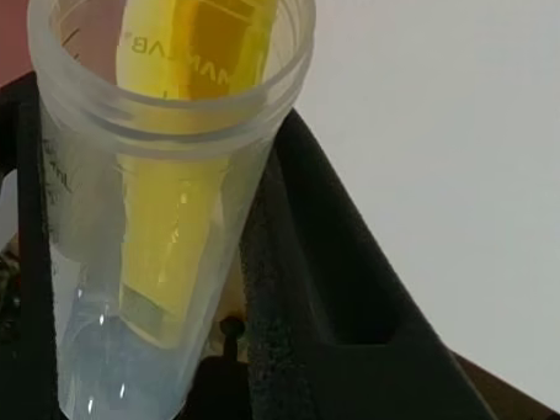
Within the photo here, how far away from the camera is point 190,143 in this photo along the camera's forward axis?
0.313 ft

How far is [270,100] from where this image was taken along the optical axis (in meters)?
0.098

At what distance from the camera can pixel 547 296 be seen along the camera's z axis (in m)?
0.334

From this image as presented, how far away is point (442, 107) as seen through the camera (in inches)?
11.28

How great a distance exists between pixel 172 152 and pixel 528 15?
18.0 centimetres

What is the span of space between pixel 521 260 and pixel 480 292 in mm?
29

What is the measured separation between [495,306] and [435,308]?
27mm

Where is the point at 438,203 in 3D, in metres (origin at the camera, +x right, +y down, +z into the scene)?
(0.056, -0.003, 0.322)

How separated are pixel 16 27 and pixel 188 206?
0.632ft

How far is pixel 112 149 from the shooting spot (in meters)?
0.096

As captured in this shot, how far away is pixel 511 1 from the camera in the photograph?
24.7cm

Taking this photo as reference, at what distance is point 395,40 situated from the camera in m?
0.273

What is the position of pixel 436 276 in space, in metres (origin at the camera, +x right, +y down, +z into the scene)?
(0.060, 0.026, 0.353)

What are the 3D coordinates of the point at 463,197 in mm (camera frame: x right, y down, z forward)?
(63, -5, 314)

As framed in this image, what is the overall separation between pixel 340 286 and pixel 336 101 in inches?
8.43

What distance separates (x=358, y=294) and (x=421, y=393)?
16 millimetres

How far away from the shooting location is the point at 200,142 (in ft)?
0.313

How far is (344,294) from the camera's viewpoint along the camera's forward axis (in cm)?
9.5
